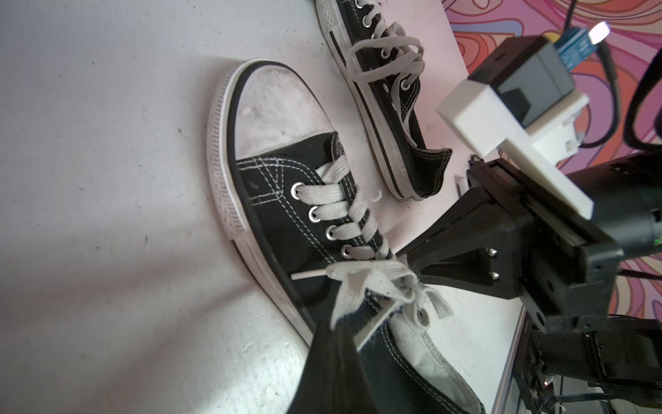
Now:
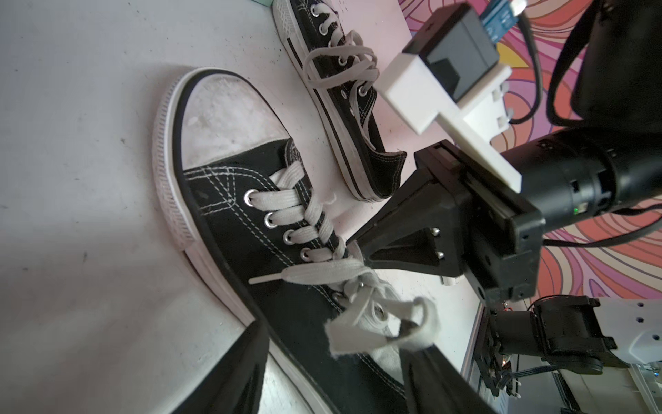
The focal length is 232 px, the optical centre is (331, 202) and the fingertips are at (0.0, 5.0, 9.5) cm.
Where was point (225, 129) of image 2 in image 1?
[276, 121]
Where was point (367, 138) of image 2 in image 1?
[408, 134]
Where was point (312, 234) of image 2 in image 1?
[355, 231]
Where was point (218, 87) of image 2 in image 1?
[270, 78]
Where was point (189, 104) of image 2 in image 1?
[243, 95]
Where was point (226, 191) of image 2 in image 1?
[275, 183]
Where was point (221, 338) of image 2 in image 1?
[263, 328]
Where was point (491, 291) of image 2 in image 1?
[553, 318]
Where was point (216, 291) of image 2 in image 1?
[261, 282]
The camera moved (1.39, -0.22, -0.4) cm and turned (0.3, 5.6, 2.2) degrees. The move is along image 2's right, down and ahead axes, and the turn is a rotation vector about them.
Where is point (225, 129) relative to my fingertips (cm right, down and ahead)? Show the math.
In image 1: (276, 121)
Lens distortion: small
Without the rotation = (276, 121) rotated by (-0.3, -5.6, -2.2) degrees = (248, 123)
Disparity in x = 248 - 225 = 23 px
Pixels from centre = 248 - 331 = -83 px
Depth = (focal length × move right - pixels from centre × move ahead) / disparity = (232 × 1.39 - (-83) × (-0.4)) / 23 = (322.48 - 33.2) / 23 = 289.28 / 23 = 12.6 cm
Right of the camera ≈ -5.8 cm
Down from the camera ≈ -3.7 cm
Offset = (right, down, depth) - fingertips = (-5.8, -3.7, 12.6) - (0.0, 5.0, 9.5) = (-5.8, -8.7, 3.1) cm
Would the fingertips close on that exact spot? no
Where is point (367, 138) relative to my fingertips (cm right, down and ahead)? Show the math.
In image 1: (408, 134)
Lens distortion: small
Without the rotation = (408, 134) rotated by (-0.3, -5.6, -2.2) degrees = (381, 135)
Disparity in x = 381 - 367 = 14 px
Pixels from centre = 381 - 331 = 50 px
Depth = (focal length × move right - pixels from centre × move ahead) / disparity = (232 × 1.39 - 50 × (-0.4)) / 14 = (322.48 - (-20)) / 14 = 342.48 / 14 = 24.5 cm
Right of the camera ≈ 3.7 cm
Down from the camera ≈ -6.3 cm
Offset = (right, down, depth) - fingertips = (3.7, -6.3, 24.5) - (0.0, 5.0, 9.5) = (3.7, -11.3, 15.0) cm
Would the fingertips close on that exact spot? no
